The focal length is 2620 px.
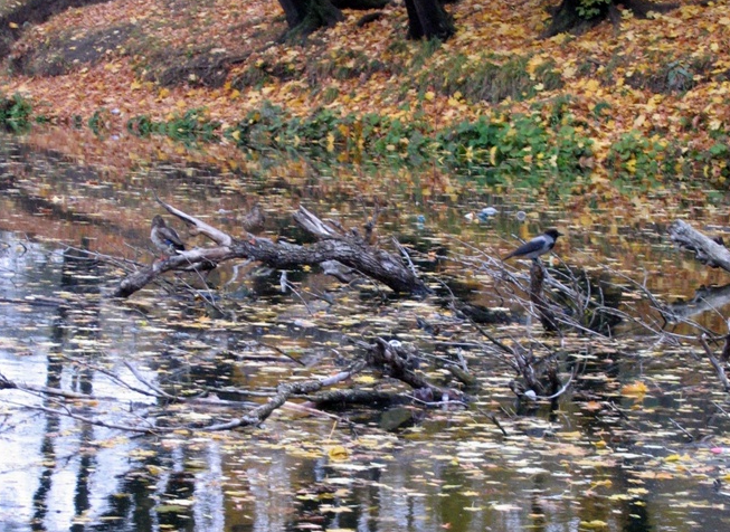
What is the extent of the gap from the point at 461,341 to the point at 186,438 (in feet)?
16.4

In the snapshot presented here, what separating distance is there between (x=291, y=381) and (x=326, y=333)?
276 cm

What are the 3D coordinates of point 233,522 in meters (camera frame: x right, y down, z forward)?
(-0.52, 1.01, 10.26)

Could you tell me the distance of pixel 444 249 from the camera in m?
24.3

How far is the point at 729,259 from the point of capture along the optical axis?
69.3 feet

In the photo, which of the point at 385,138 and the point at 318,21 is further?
the point at 318,21

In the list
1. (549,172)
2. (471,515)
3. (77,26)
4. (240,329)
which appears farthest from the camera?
(77,26)

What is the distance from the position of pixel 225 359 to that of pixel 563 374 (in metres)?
2.04

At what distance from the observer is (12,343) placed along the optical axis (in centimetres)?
1618

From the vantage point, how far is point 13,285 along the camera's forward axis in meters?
19.9

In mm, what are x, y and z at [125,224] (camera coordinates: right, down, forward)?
(-2399, -420, 26260)

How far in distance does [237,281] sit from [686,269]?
14.0ft

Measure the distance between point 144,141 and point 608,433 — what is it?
34361 mm

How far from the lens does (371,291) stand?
20.6 m

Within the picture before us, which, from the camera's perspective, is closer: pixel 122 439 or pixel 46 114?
pixel 122 439

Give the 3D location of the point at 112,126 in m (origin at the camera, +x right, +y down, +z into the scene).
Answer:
(-5.07, -2.79, 52.55)

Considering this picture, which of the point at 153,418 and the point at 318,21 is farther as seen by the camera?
the point at 318,21

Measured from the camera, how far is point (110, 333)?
1698cm

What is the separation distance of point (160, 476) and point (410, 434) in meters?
2.04

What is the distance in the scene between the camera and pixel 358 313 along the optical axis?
18906 mm

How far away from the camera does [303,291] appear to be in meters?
20.5

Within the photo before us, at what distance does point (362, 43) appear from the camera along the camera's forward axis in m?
51.7

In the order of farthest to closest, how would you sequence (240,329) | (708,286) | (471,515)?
(708,286)
(240,329)
(471,515)
